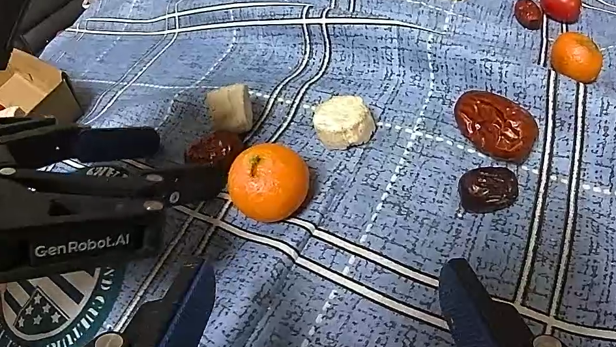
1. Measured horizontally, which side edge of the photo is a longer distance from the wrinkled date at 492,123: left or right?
left
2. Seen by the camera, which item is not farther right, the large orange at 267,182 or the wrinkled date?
the large orange
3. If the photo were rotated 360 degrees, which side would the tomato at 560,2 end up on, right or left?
right
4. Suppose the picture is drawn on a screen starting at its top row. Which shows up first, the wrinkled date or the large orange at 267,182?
the wrinkled date
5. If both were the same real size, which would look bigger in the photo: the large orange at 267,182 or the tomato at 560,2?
the large orange
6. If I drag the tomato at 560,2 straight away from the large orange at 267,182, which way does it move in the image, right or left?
right
